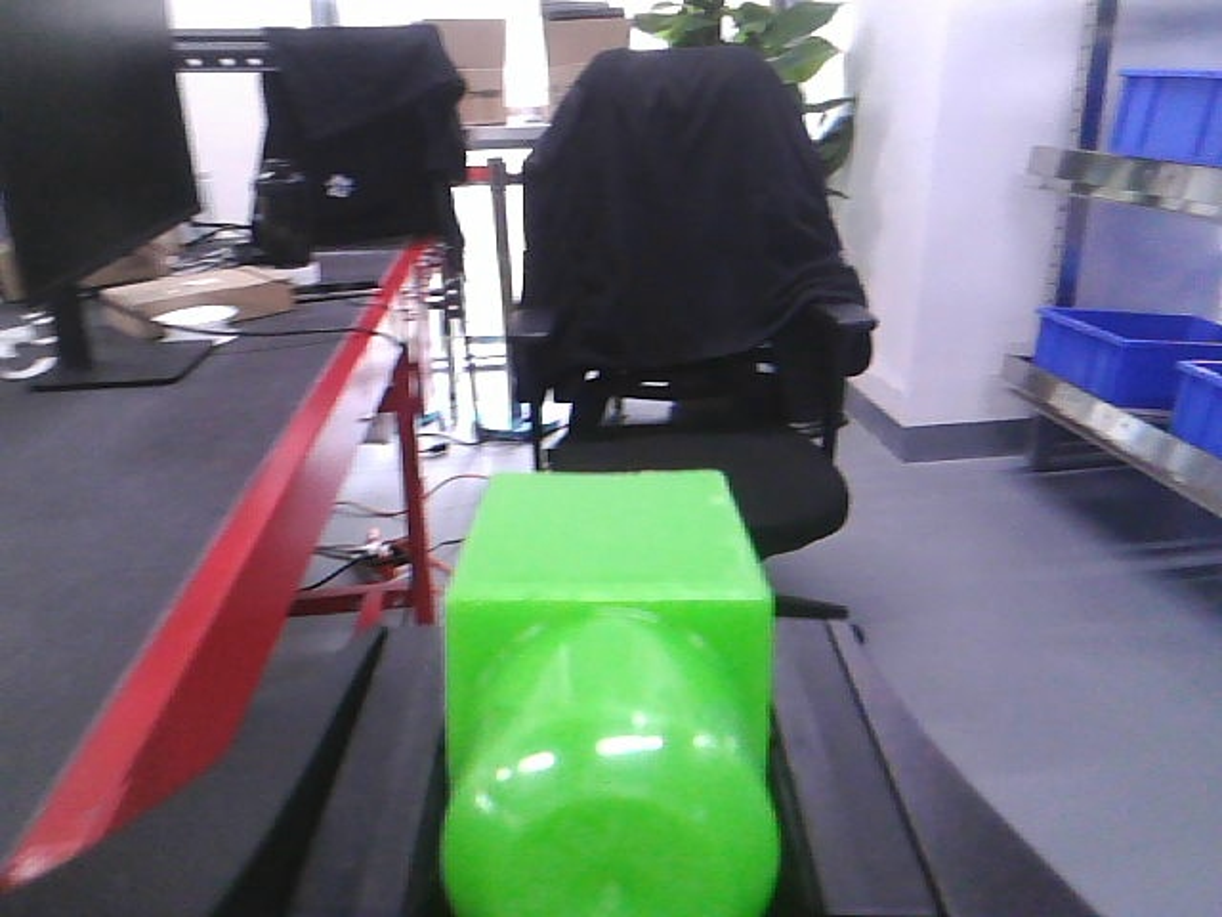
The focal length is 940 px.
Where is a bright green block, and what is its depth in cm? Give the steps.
Position in the image: (606, 553)
Edges: (445, 693), (774, 693)
Size in pixels = 774 - 445 = 329 px
Actual size ≈ 3.1 cm
Distance = focal length × actual size / size in pixels = 940 × 3.1 / 329 = 8.9 cm
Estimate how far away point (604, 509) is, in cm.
10.7
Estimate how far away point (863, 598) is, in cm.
201.2
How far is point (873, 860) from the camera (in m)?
0.074
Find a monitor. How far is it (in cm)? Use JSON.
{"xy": [86, 151], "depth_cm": 104.9}
